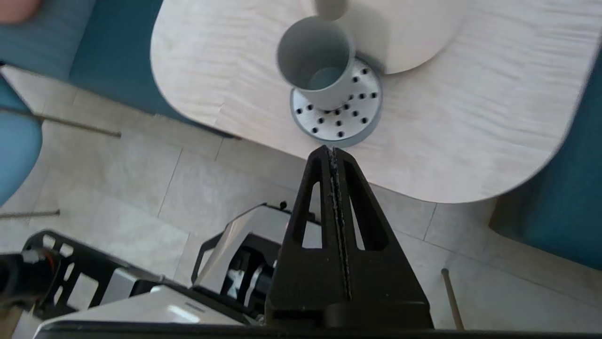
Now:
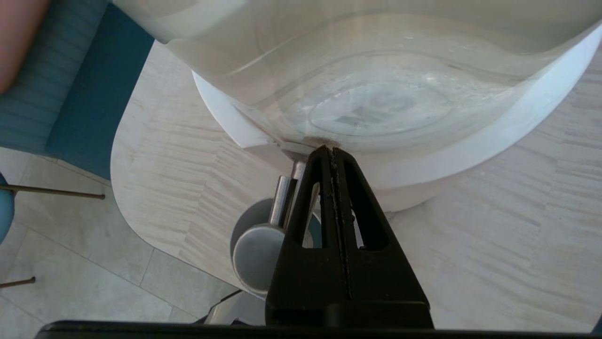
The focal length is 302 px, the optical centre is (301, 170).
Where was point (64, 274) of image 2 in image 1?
[86, 207]
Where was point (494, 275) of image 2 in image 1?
[479, 121]
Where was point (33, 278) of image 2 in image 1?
[58, 210]
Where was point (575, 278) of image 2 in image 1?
[543, 117]
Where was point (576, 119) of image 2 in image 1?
out of view
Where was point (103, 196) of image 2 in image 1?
[119, 134]
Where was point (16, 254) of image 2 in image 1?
[40, 190]
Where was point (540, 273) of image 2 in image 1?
[516, 116]
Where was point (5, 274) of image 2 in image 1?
[32, 208]
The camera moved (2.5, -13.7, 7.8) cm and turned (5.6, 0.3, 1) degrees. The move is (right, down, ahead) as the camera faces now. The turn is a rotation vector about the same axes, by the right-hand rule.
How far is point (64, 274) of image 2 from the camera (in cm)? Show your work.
Same point in image 1: (86, 207)
Lens distortion: small
With the camera's turn undone = (86, 207) rotated by (-5.6, -0.3, -1) degrees = (81, 241)
Shift in y = 241 - 274 = -33 px
Pixels from centre = 241 - 170 = 71 px
Depth = (focal length · move down - pixels from centre · move ahead) / shift = (302 · (-13.7) - 71 · 7.8) / (-33) = (-4137.4 - 553.8) / (-33) = -4691.2 / (-33) = 142.2 cm
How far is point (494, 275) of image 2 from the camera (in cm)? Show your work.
Same point in image 1: (479, 121)
Lens distortion: small
With the camera's turn undone = (479, 121) rotated by (-5.6, -0.3, -1) degrees = (474, 148)
Shift in y = 148 - 275 = -127 px
Pixels from centre = 148 - 170 = -22 px
Depth = (focal length · move down - pixels from centre · move ahead) / shift = (302 · (-13.7) - (-22) · 7.8) / (-127) = (-4137.4 - (-171.6)) / (-127) = -3965.8 / (-127) = 31.2 cm
